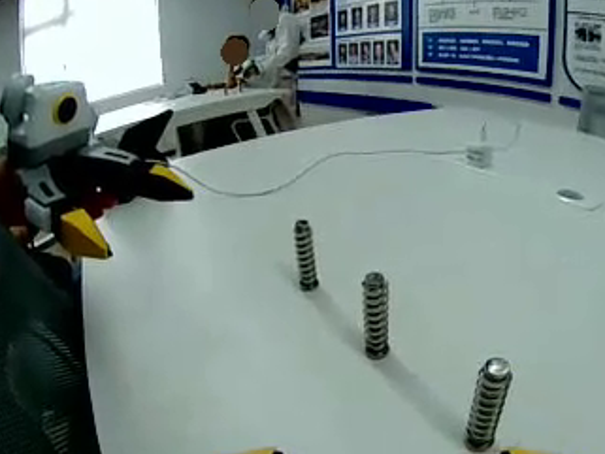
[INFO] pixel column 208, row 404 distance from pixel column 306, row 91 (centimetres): 472.2
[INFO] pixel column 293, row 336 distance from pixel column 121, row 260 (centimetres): 25.8
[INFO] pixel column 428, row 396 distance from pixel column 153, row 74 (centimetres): 475.9
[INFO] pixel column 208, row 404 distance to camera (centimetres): 22.6
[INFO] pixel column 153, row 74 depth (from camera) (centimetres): 417.1
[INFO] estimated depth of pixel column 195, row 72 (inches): 173.6
